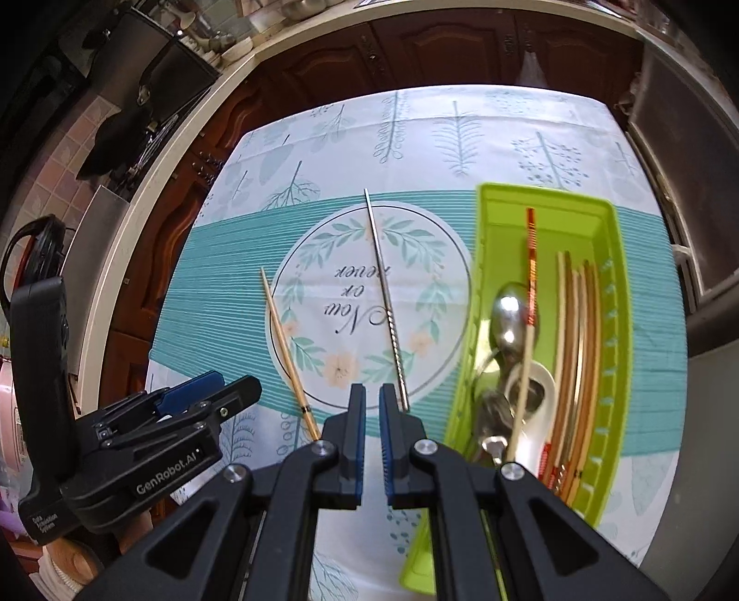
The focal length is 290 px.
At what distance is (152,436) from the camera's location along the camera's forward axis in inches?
3.53

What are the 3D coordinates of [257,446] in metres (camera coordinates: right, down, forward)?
(-0.110, 0.125, 0.241)

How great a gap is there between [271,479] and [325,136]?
42.0 centimetres

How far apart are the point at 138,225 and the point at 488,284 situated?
56.4 centimetres

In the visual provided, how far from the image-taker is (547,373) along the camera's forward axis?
16.1cm

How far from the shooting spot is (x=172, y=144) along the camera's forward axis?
39.2 centimetres

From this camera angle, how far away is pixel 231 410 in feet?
0.501

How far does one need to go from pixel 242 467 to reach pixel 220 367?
0.840ft

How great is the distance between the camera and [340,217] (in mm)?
285

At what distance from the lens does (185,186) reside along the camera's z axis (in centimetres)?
46.2

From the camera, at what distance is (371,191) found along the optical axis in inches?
11.12

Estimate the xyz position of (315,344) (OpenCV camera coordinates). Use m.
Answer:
(-0.050, 0.023, 0.251)

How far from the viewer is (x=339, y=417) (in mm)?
100

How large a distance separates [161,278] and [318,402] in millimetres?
466

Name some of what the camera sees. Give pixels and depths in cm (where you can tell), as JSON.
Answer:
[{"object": "green tray", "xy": [478, 278], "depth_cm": 17.4}, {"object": "dark kettle", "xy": [33, 259]}, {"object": "metal chopstick", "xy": [386, 301], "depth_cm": 23.7}, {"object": "white spoon", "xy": [538, 393], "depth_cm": 16.0}]

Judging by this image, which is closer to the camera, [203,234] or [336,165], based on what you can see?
[336,165]

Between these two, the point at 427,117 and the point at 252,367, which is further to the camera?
the point at 427,117

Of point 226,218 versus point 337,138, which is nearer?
point 337,138
